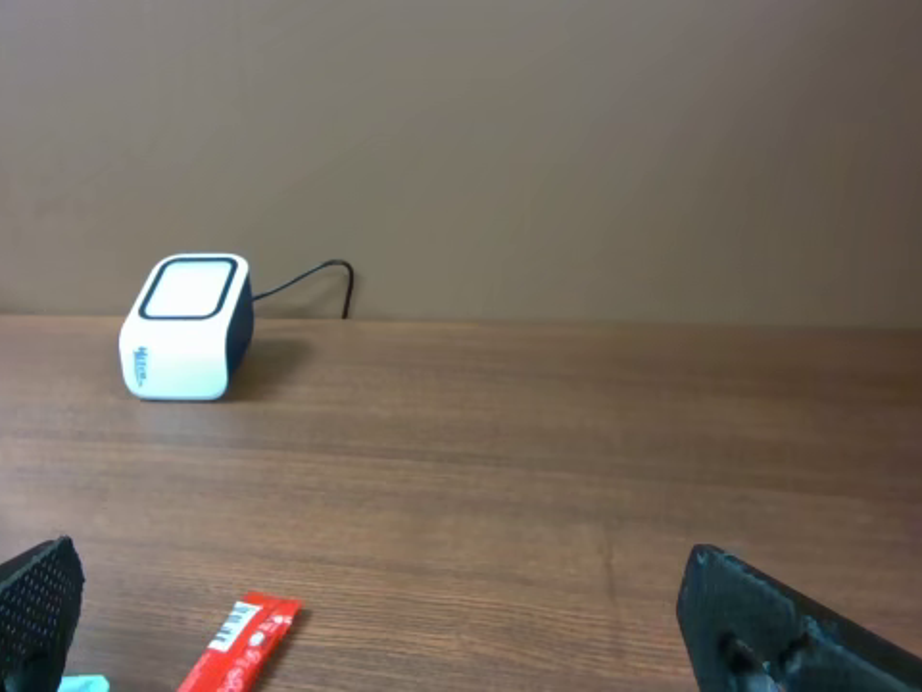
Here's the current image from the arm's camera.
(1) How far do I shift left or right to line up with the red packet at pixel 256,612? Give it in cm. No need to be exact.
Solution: 6 cm to the left
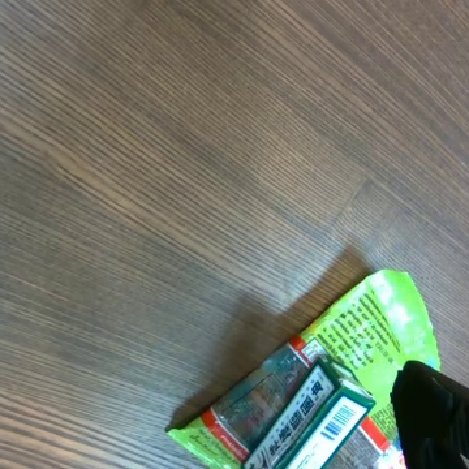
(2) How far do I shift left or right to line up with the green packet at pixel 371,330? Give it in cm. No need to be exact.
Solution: 12 cm to the right
